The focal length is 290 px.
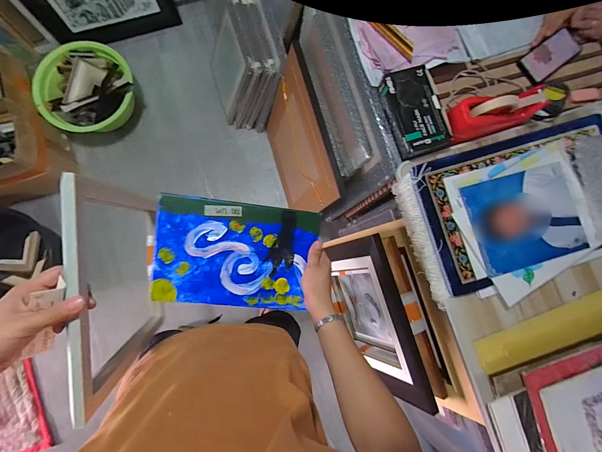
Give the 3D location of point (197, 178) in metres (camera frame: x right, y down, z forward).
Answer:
(-0.504, -0.230, 1.428)

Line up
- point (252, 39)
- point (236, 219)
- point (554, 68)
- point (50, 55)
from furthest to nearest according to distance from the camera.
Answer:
point (50, 55) → point (252, 39) → point (554, 68) → point (236, 219)

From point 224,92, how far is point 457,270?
119.6 cm

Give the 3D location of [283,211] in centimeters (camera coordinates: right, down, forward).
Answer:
(-3.4, -2.7, 55.4)

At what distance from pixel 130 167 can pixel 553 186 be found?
159.7cm

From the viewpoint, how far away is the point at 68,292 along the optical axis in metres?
0.37

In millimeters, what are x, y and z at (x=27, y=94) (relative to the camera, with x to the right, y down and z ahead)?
(-1123, -540, 1207)

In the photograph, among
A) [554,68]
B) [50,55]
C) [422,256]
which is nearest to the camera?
[422,256]

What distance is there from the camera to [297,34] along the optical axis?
0.97 meters

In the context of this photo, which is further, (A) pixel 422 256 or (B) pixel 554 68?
(B) pixel 554 68

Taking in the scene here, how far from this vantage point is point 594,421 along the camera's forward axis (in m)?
0.60

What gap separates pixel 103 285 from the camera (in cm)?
127.0

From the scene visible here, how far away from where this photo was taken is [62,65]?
1.29 metres

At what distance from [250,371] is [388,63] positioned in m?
0.71

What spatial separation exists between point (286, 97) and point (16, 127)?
99.5 centimetres

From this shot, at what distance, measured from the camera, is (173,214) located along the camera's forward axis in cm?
52.3

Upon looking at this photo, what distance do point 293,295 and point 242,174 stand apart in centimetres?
99.4

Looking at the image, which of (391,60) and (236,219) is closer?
(236,219)

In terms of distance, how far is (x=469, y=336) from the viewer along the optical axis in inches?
24.77

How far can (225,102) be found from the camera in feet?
4.40

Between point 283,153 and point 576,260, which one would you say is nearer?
point 576,260

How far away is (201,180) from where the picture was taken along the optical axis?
4.661 feet

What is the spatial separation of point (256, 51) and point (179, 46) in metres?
0.62
